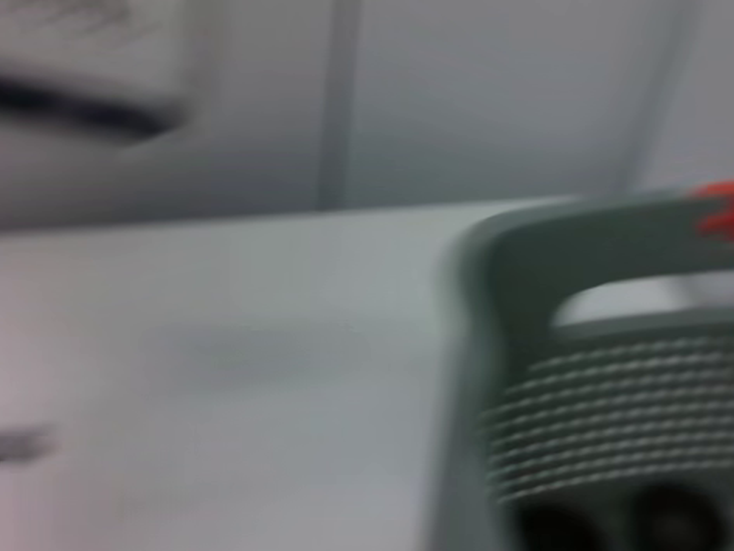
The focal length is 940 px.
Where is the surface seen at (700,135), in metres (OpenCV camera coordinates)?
(0.245, -0.103, 0.689)

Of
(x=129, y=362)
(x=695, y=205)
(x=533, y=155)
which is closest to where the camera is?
(x=695, y=205)

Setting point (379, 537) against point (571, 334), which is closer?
point (571, 334)

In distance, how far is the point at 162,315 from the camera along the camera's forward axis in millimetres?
614

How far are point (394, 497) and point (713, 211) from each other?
0.228 m

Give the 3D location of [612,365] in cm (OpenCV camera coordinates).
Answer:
(11.2, 4.1, 42.5)

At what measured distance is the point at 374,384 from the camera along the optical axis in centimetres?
57.6

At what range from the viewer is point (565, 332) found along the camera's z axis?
1.339ft

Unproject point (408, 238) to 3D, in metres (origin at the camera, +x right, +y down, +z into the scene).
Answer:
(0.031, -0.028, 0.707)

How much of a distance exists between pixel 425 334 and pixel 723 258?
0.809 feet

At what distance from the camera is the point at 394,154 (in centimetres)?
75.5

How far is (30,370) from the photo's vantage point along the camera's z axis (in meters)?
0.567

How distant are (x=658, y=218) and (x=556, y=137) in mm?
396

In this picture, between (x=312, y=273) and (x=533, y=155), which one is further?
(x=533, y=155)

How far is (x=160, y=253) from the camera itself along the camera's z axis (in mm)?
668

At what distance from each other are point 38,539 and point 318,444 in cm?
15.1

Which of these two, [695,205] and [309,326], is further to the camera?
[309,326]

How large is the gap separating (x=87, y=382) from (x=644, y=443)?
31.8 cm

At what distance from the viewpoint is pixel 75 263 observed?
25.68 inches

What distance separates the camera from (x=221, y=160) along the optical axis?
72.5cm

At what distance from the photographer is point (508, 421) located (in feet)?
1.405

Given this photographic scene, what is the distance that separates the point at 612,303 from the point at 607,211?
0.981 ft

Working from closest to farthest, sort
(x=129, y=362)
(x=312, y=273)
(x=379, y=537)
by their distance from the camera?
(x=379, y=537)
(x=129, y=362)
(x=312, y=273)
